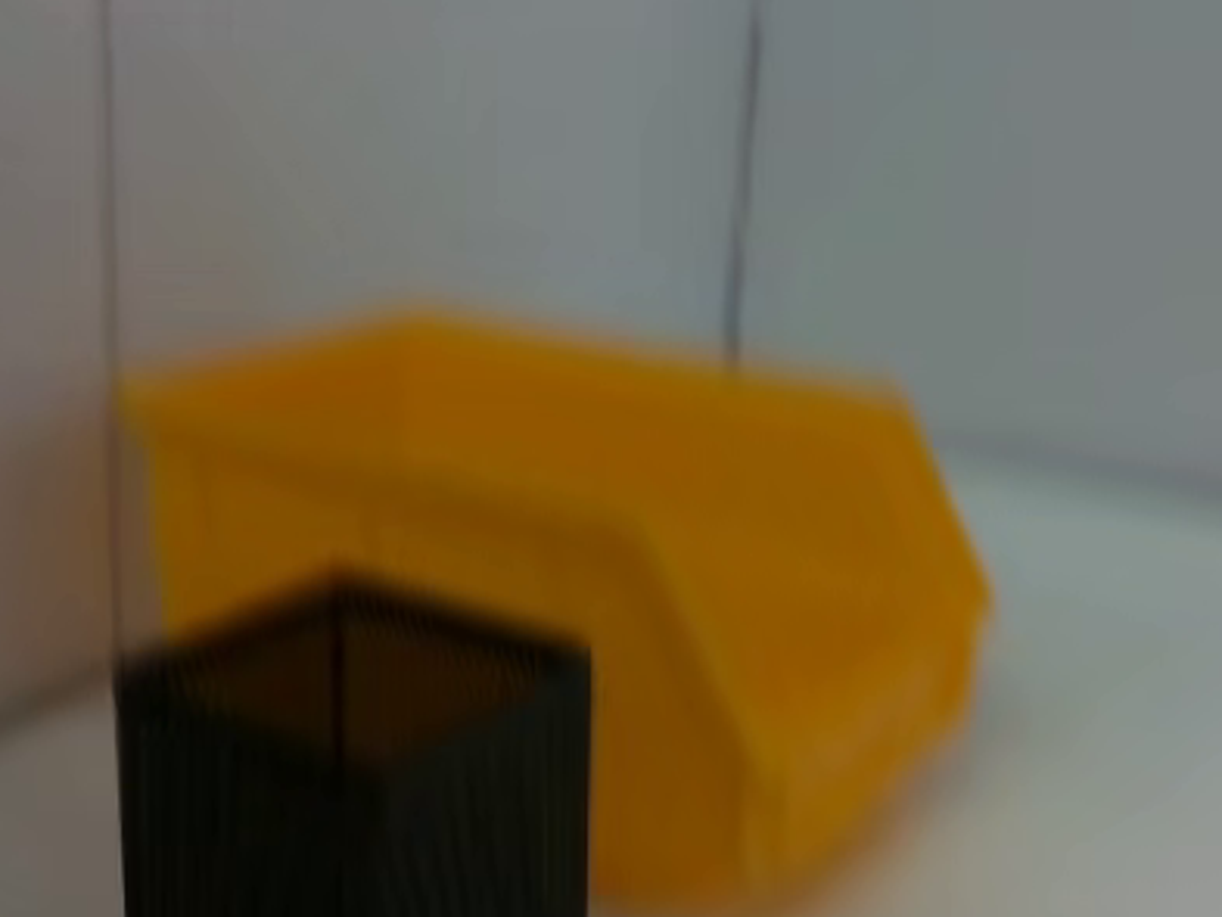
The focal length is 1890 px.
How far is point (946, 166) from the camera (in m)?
0.842
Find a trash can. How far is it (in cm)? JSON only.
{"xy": [592, 554], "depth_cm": 45.6}
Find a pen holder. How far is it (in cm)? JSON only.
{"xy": [356, 878], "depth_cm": 35.2}
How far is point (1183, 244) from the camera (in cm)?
79.0
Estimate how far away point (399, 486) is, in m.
0.492
